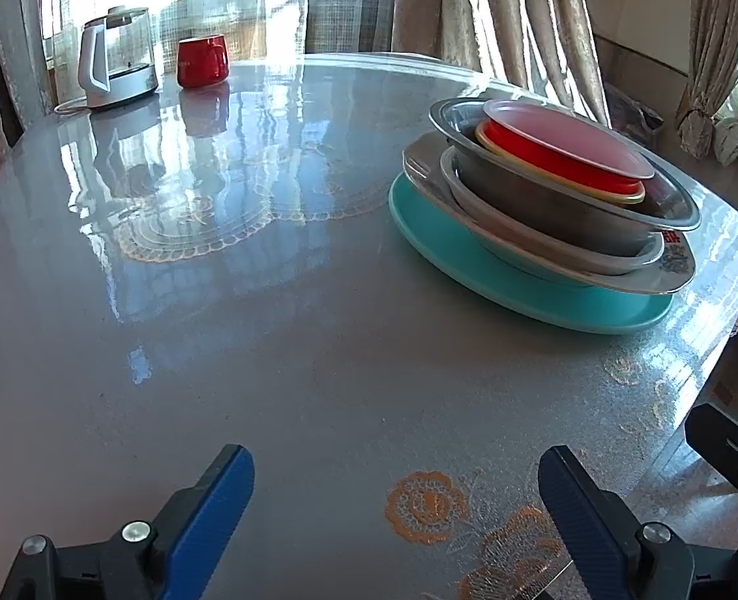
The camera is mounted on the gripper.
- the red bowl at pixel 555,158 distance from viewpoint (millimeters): 185
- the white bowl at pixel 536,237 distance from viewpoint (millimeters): 178
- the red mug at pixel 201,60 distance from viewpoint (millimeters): 514
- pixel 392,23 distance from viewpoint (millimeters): 1018
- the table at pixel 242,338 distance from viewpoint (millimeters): 166
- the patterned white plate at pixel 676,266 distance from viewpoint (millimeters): 177
